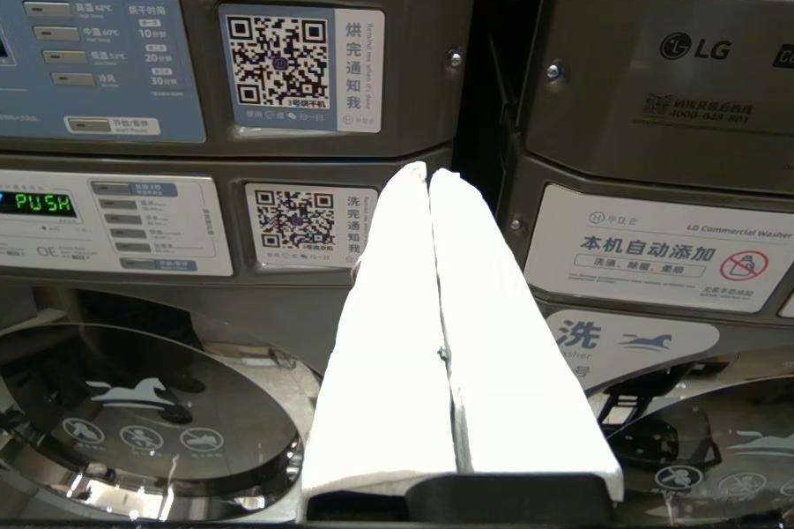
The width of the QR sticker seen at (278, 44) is 62 mm.
